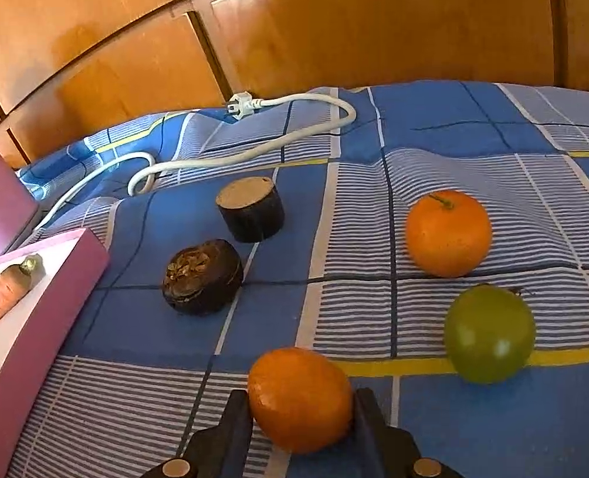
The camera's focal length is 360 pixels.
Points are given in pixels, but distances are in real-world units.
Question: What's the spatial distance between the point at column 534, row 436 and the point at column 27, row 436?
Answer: 24.0 centimeters

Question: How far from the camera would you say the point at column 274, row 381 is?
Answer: 10.4 centimeters

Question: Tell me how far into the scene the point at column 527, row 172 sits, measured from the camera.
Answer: 19.5 centimeters

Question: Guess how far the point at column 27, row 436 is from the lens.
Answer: 13.6 centimeters

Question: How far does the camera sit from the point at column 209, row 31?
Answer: 36.0 centimeters

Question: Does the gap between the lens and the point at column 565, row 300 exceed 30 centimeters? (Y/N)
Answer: N

